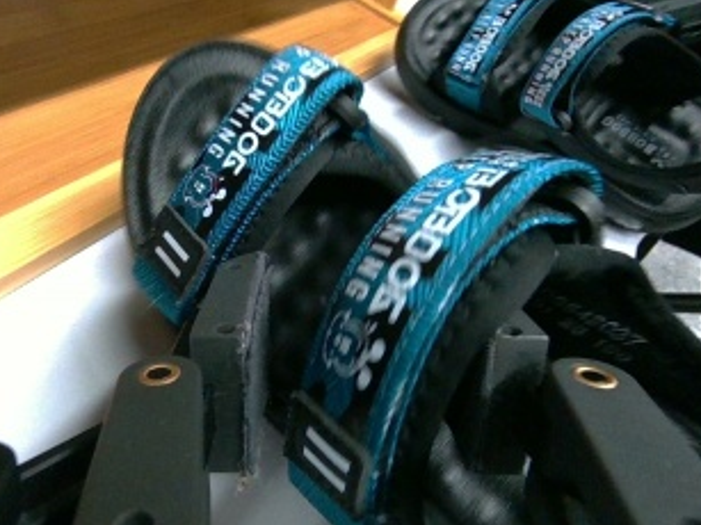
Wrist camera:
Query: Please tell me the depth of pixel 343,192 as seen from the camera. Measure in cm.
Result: 13.0 centimeters or so.
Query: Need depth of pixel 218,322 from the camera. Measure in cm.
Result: The depth is 7.7 centimeters.
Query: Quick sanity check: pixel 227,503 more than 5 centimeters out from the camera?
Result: Yes
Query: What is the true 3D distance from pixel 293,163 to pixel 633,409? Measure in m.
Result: Roughly 0.075 meters.
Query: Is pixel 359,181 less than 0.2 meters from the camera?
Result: Yes
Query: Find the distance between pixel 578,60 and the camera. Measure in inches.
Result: Estimated at 8.9 inches.
